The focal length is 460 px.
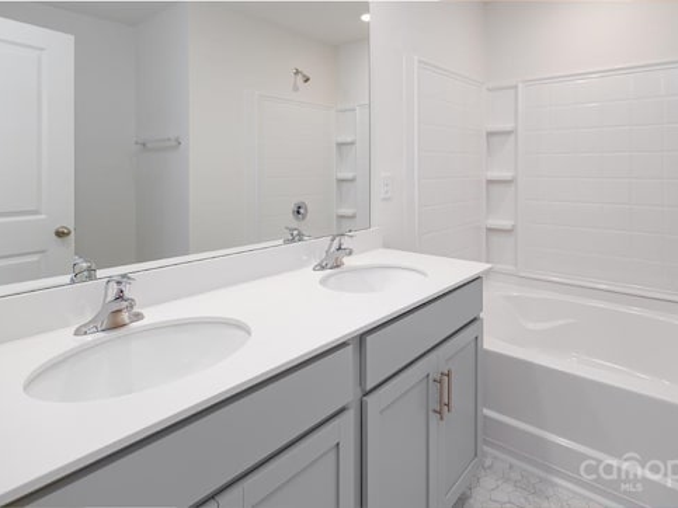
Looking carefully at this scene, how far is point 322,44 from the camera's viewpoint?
73.4 inches

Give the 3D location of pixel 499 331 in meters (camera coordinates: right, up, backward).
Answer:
(0.94, -0.46, -2.62)

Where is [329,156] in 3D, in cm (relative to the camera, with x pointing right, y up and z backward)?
(-4, 42, -198)

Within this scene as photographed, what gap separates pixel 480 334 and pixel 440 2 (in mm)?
1884

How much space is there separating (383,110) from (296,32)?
0.59m

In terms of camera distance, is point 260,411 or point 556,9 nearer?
point 260,411

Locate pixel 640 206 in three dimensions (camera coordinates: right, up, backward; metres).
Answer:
(1.64, 0.26, -2.35)

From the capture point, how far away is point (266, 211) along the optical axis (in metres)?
1.68

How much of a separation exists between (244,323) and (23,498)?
1.86 feet

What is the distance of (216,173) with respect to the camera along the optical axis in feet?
4.93

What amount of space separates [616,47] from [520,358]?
1.80 m

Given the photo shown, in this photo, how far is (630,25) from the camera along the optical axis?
231 cm

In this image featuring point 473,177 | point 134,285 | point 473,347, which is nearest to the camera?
point 134,285

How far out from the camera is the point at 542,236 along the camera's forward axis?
109 inches

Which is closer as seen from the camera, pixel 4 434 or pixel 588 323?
pixel 4 434

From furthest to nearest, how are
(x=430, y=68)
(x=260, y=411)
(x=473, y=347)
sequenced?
(x=430, y=68) → (x=473, y=347) → (x=260, y=411)

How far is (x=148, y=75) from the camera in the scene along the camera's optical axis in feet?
4.30

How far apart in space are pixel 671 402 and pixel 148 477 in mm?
1667

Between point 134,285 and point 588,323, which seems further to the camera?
point 588,323

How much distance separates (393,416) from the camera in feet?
4.05

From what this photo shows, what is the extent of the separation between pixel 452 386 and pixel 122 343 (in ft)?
3.20

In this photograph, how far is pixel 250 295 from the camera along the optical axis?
139 centimetres

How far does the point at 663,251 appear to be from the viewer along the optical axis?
7.51ft
